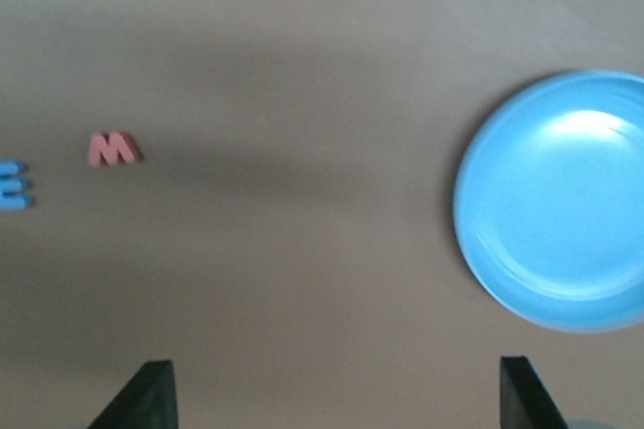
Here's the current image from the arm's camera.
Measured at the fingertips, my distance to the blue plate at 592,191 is 310 mm.
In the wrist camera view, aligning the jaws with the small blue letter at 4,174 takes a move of 274 mm to the left and 23 mm up.
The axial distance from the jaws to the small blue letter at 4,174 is 266 mm.
